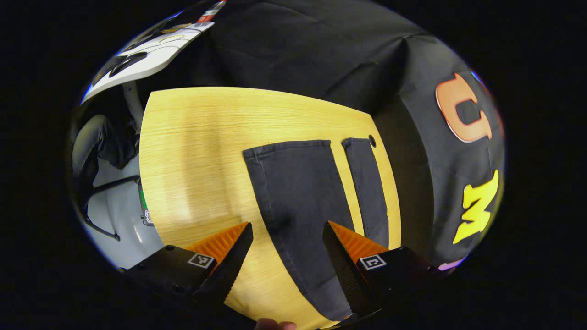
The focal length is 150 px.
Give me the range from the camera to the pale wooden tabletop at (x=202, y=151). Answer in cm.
15.2 centimetres

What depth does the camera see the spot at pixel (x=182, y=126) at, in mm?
141 millimetres

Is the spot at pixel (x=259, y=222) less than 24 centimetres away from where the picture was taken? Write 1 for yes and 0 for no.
1

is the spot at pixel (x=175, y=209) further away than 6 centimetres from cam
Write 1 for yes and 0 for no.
1

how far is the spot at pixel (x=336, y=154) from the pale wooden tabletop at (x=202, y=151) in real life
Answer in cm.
25.6 centimetres

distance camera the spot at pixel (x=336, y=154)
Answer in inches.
12.1 inches

